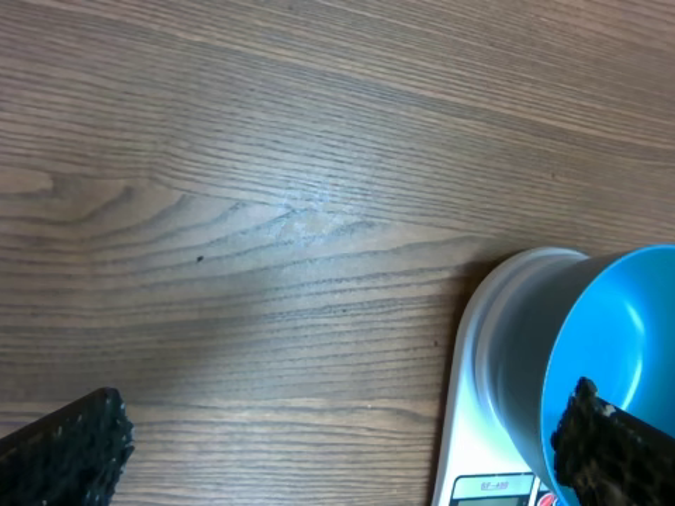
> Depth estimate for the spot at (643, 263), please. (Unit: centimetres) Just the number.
26.9
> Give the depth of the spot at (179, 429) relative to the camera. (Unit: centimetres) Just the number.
26.8
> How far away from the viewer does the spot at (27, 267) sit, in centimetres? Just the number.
24.4
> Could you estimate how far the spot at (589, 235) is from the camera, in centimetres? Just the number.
35.7
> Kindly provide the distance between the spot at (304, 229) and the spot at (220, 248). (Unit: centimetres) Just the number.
5.2
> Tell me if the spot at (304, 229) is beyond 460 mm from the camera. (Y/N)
N
